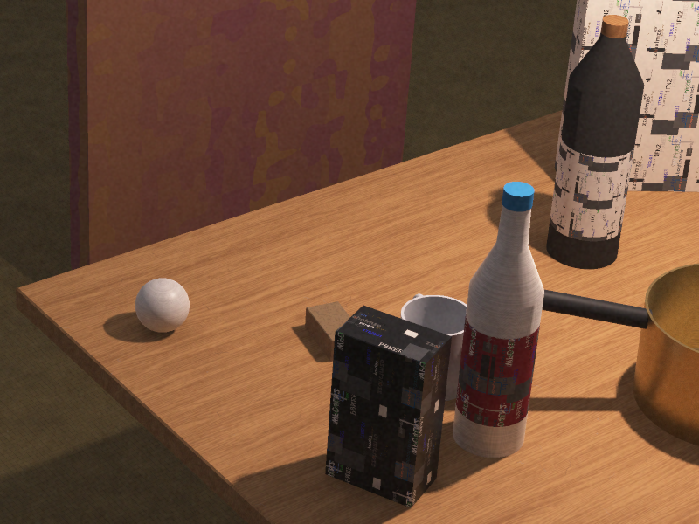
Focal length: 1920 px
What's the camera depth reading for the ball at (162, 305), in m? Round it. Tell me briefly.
The ball at (162, 305) is at a depth of 2.1 m.
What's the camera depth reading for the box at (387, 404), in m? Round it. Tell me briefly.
The box at (387, 404) is at a depth of 1.9 m.
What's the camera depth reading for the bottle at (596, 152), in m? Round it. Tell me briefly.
The bottle at (596, 152) is at a depth of 2.2 m.
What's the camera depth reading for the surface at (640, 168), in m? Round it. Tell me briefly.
The surface at (640, 168) is at a depth of 2.5 m.
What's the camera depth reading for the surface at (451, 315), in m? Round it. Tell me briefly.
The surface at (451, 315) is at a depth of 2.1 m.
